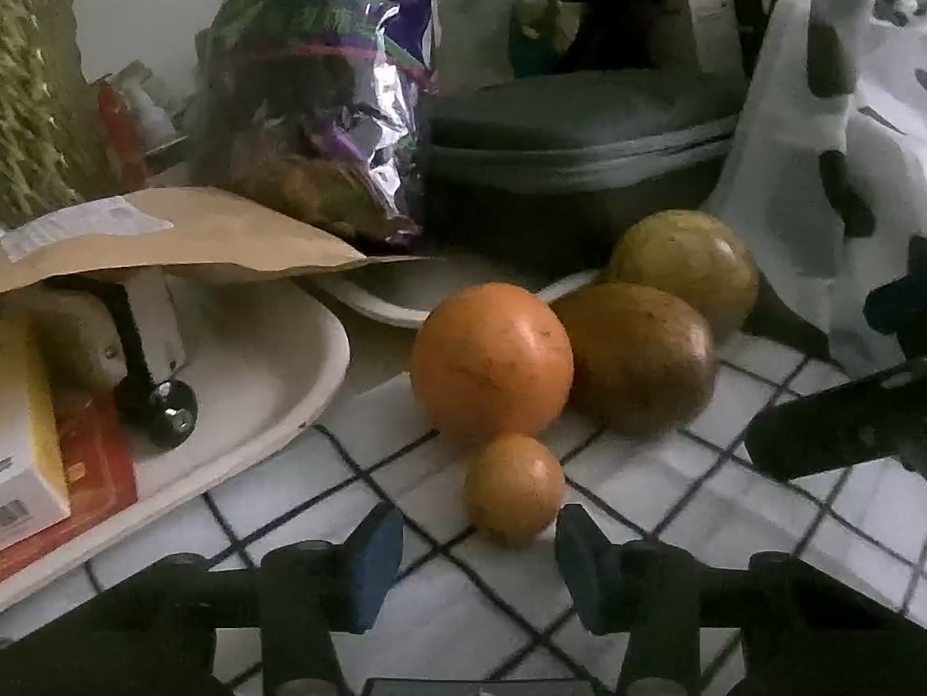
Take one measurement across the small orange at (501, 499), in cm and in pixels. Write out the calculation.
Physical size: about 3.0 cm
Endpoints: (474, 527), (550, 451)
Size in pixels = sqrt((550 - 474)^2 + (527 - 451)^2) = 107 px
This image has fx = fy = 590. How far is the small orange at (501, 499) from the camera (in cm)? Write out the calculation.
Distance = focal length * physical size / size in pixels = 590 * 3.0 / 107 = 16.5 cm
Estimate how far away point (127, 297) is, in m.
0.196
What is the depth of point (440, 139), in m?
0.254
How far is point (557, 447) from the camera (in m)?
0.195
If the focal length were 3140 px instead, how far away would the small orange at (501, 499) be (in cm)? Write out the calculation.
Distance = focal length * physical size / size in pixels = 3140 * 3.0 / 107 = 88.0 cm
